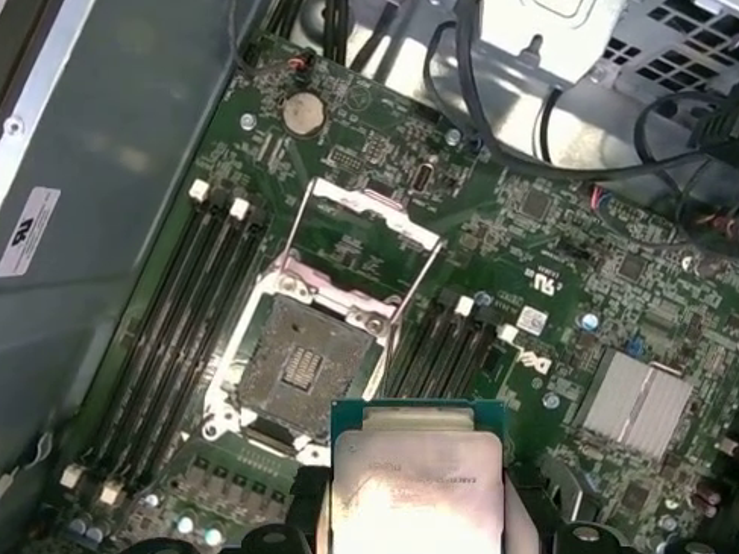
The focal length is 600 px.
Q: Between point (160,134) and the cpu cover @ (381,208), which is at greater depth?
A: cpu cover @ (381,208)
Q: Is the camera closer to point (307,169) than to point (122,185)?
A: No
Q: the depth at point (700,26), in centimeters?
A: 23.7
